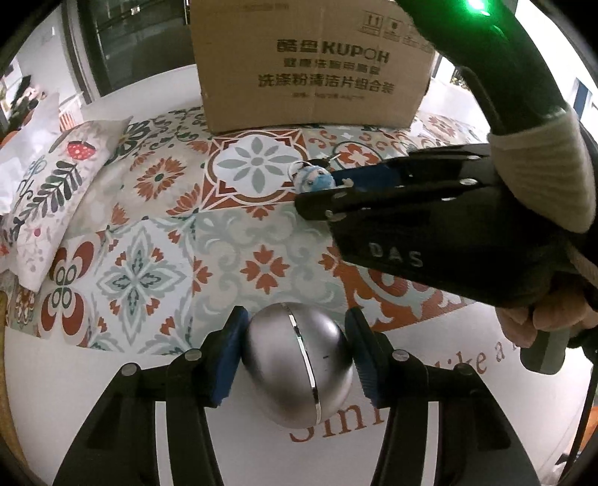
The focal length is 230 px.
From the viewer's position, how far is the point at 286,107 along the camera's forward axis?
0.619 ft

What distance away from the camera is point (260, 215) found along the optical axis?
15.9cm

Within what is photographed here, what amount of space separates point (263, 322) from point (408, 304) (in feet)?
0.31

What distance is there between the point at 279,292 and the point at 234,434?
3.52 inches

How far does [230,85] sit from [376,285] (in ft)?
0.66

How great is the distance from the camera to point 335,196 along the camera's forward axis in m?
0.11

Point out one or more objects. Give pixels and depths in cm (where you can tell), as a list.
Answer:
- white table (75,392)
- silver egg (296,360): 8.4 cm

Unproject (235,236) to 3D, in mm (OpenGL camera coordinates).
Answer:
(-41, 12, -150)

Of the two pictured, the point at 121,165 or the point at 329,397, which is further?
the point at 121,165

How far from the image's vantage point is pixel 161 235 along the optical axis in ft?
0.48

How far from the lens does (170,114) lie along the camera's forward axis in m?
0.23

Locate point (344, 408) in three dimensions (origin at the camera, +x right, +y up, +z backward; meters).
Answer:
(0.026, -0.085, -0.104)

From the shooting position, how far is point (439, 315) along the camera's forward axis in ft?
0.43

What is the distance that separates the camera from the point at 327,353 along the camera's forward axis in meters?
0.09

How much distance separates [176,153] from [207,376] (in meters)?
0.21

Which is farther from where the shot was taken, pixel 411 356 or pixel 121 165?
pixel 121 165

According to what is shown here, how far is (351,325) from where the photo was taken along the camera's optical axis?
0.10 m

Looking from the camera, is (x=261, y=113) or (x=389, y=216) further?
(x=261, y=113)
